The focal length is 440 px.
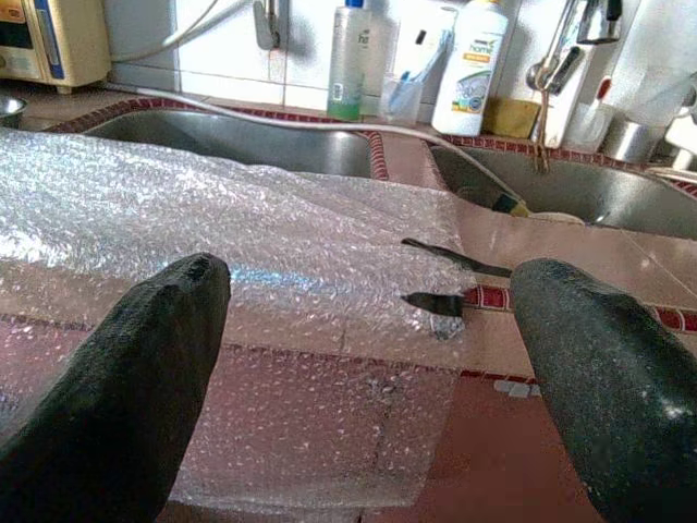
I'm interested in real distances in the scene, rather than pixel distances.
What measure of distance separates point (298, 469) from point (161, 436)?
15.89 inches

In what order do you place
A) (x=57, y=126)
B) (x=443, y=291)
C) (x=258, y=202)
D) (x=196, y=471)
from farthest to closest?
(x=57, y=126) > (x=196, y=471) > (x=258, y=202) > (x=443, y=291)

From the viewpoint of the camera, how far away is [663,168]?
2.498 ft

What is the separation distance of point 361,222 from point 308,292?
0.276ft

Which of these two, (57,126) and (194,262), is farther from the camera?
(57,126)

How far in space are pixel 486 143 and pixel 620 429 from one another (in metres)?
0.770

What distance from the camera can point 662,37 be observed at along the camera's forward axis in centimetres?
73.2

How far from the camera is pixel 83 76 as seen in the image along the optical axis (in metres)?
0.678

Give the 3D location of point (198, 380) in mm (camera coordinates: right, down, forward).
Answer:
(-28, 24, 81)

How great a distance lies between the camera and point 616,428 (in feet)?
0.213

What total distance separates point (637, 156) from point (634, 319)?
863 millimetres

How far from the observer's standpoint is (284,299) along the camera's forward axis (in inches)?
12.36

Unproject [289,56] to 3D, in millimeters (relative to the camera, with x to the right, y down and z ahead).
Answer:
(-107, -358, 785)

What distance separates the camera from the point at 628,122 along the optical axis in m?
0.752

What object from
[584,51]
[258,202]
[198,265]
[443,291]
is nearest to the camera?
[198,265]

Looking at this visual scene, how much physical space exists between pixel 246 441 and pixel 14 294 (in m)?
0.230

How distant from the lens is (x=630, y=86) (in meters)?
0.768

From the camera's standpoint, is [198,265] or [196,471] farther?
[196,471]

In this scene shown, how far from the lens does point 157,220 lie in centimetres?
33.4

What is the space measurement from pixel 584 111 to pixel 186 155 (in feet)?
2.176

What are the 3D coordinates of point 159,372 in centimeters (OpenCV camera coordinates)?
(-2.8, 1.8, 6.5)

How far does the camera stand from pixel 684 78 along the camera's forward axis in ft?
2.287

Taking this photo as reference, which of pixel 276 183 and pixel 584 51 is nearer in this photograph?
pixel 276 183
